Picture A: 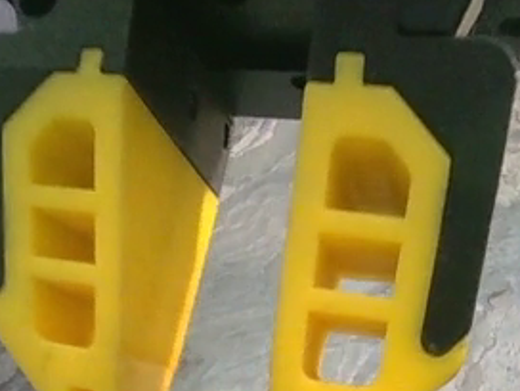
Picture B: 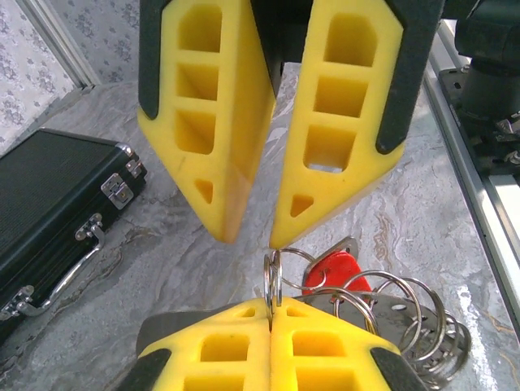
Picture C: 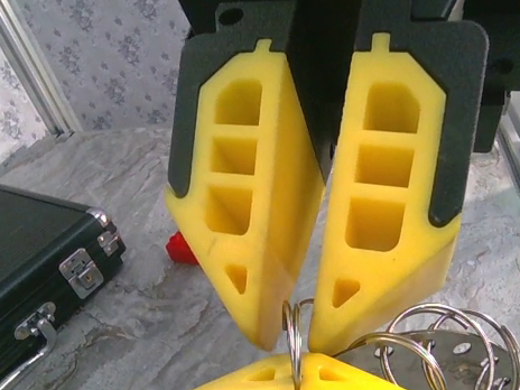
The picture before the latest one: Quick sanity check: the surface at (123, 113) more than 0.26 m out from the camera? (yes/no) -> Yes.
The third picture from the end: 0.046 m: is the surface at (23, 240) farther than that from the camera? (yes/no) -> Yes.
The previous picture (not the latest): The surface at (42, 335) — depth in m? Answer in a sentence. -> Its depth is about 0.311 m.
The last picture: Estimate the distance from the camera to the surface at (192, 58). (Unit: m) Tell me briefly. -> 0.104 m, roughly.
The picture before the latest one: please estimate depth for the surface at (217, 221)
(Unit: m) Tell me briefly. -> 0.081 m, roughly.
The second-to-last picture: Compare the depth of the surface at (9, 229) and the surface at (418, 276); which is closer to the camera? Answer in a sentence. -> The nearer one is the surface at (418, 276).
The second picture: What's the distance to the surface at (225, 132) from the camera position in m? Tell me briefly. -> Roughly 0.076 m.
